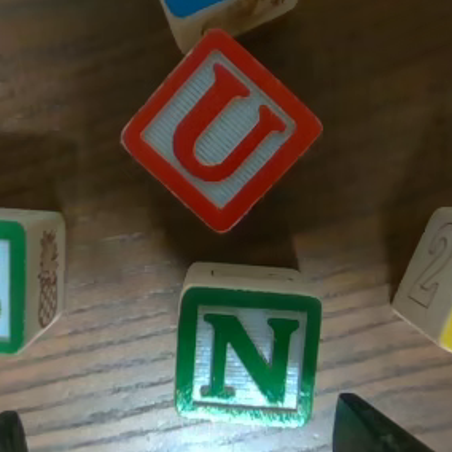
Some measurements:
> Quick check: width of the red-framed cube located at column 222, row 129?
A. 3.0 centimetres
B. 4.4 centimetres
A.
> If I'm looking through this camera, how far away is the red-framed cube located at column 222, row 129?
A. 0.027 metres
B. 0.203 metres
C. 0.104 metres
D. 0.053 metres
C.
